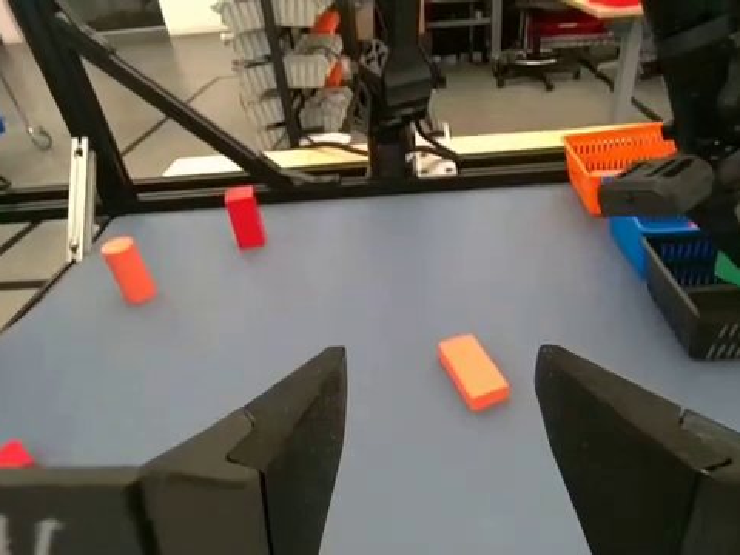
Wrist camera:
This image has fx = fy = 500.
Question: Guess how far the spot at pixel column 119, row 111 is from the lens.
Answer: Its depth is about 3949 millimetres.

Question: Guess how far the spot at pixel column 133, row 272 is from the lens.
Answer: Its depth is about 484 millimetres.

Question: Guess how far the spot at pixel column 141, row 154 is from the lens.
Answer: Its depth is about 3115 millimetres.

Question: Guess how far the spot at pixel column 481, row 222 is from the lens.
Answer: Its depth is about 548 millimetres.

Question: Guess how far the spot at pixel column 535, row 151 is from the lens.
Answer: Its depth is about 638 millimetres.

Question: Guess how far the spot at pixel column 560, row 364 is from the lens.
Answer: Its depth is about 92 millimetres.

